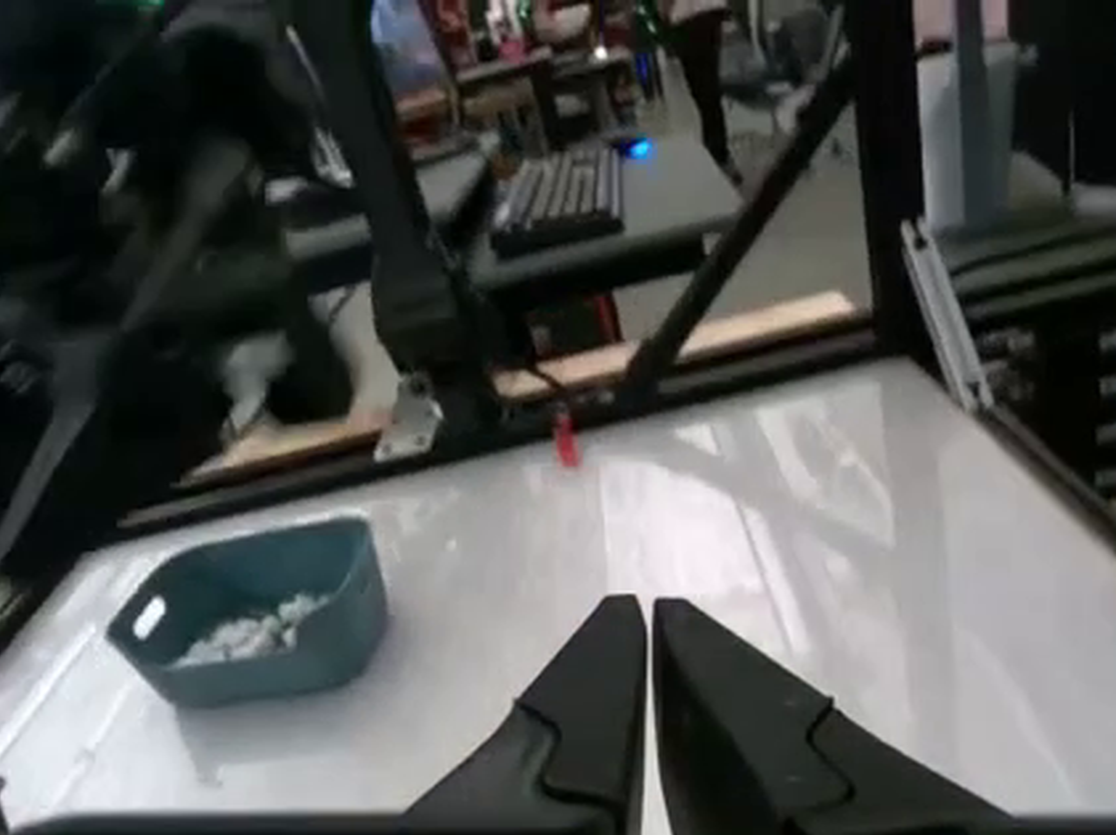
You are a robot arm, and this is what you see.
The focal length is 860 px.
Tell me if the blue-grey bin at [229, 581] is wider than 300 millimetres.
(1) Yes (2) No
(2)
